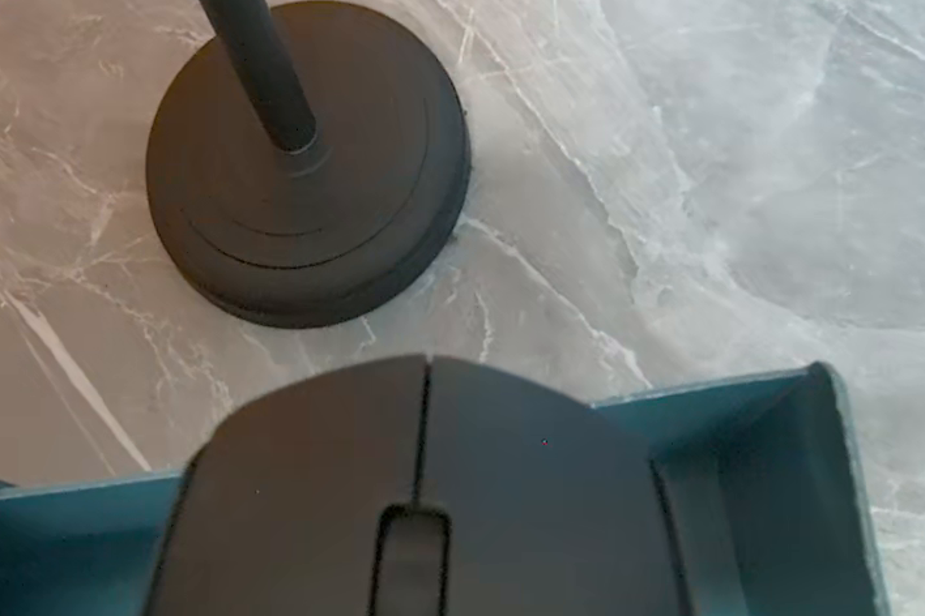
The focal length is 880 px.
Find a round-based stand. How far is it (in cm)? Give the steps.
Pixel: (301, 235)
Edges: (162, 241), (454, 92)
Size in pixels = sqrt((454 - 162)^2 + (241 - 92)^2) = 328 px
Real size ≈ 11.0 cm
Distance from the camera = focal length * real size / size in pixels = 880 * 11.0 / 328 = 29.5 cm
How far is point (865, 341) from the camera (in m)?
0.279
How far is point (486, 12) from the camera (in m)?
0.329
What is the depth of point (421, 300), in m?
0.299
